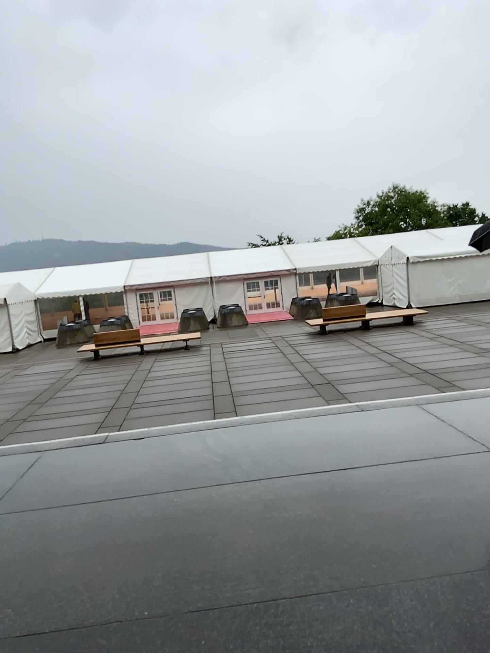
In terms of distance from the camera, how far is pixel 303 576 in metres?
2.50

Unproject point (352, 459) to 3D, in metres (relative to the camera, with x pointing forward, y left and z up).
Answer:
(3.90, -0.76, -0.97)

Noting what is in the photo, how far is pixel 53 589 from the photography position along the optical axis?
260cm

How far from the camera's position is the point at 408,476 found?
11.5 ft

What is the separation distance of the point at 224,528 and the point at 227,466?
3.06 feet

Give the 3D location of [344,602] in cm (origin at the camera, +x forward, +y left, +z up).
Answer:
(228, -41, -117)

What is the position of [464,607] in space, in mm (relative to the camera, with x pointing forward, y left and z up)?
(2182, -878, -1136)

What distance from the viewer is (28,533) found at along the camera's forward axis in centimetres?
322

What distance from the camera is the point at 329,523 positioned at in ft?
9.84

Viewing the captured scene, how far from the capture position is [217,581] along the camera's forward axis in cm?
254

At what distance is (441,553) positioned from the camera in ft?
8.44

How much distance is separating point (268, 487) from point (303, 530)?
2.10ft

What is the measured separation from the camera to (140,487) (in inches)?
148

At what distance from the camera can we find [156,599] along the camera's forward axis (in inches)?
96.4
